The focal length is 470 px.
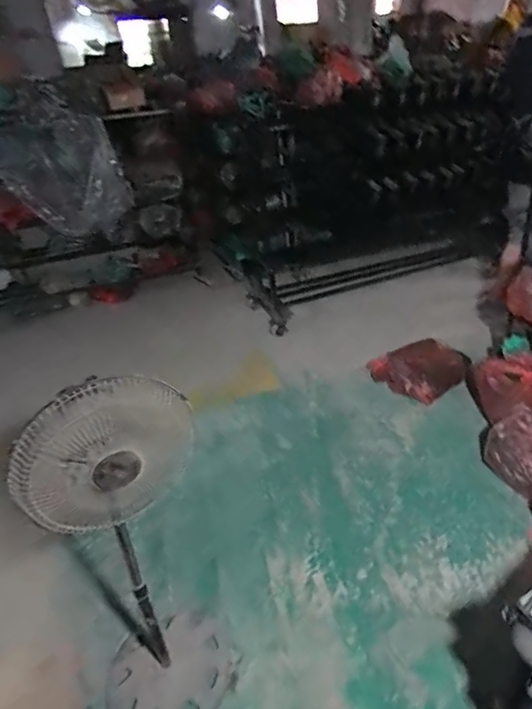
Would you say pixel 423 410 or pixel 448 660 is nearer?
pixel 448 660

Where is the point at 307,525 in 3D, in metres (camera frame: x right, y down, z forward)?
(0.143, 0.574, 1.611)

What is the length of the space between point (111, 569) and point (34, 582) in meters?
0.216

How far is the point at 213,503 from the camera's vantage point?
1.698 metres

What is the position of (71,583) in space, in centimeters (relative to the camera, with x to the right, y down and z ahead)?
(-57.6, 68.0, 148.3)

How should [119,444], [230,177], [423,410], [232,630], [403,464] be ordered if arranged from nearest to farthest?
[119,444]
[232,630]
[403,464]
[423,410]
[230,177]

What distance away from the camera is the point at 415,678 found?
121.8cm

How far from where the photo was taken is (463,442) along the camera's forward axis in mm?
1839

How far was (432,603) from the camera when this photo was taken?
1.371 m

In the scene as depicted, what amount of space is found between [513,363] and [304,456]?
938mm

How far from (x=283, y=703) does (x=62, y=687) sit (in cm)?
57.0

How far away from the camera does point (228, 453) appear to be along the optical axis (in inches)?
72.23

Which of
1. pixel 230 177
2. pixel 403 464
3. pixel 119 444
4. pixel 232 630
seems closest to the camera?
pixel 119 444

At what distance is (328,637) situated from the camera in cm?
129.2

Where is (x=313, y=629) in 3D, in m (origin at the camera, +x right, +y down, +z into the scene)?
(0.134, 0.749, 1.321)

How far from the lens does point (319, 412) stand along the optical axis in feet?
6.712

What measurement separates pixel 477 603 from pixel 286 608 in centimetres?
54.8

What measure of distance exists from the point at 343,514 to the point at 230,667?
56.3 cm

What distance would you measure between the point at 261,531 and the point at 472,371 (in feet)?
3.587

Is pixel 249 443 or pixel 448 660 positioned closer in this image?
pixel 448 660

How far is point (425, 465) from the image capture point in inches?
70.24

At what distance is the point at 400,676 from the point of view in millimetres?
1220

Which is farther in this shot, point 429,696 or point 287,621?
point 287,621
